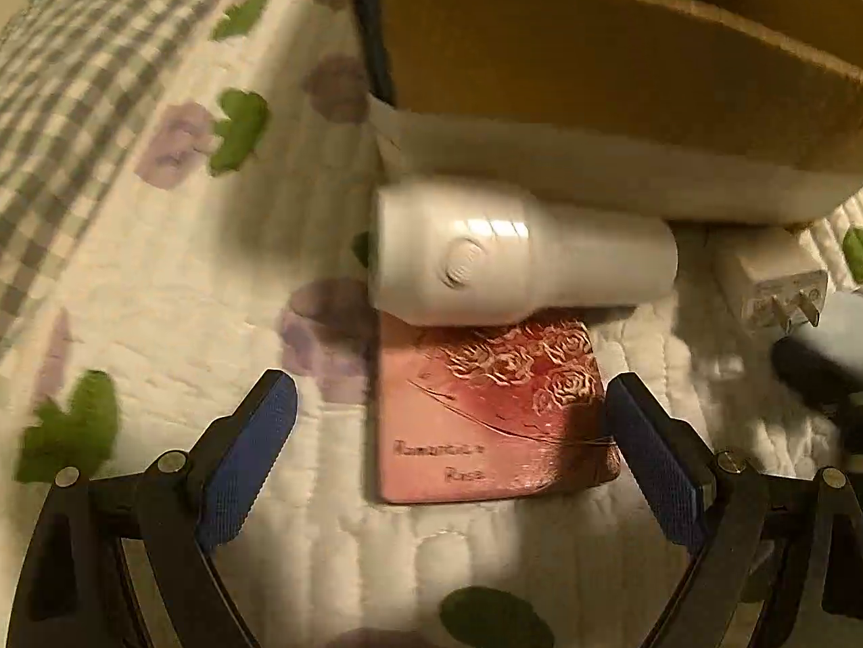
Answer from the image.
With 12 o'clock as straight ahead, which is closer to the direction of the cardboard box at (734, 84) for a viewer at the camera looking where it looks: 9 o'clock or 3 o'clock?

3 o'clock

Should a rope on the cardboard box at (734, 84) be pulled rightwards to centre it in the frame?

no

